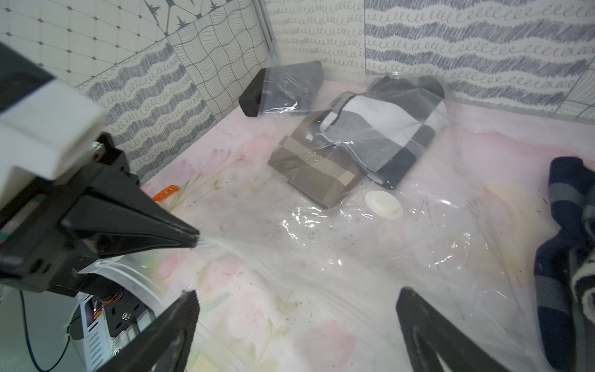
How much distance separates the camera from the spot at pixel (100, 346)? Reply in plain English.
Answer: The camera is 357 millimeters from the spot at pixel (100, 346).
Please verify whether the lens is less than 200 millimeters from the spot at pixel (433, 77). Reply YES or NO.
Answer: NO.
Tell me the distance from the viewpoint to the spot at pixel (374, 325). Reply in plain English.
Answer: Maybe 280 millimeters.
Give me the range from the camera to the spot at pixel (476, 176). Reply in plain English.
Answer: Maybe 363 millimeters.
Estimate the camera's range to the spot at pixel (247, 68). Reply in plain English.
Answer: The camera is 788 millimeters from the spot at pixel (247, 68).
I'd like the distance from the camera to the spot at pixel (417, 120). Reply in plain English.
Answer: Depth: 426 millimeters.
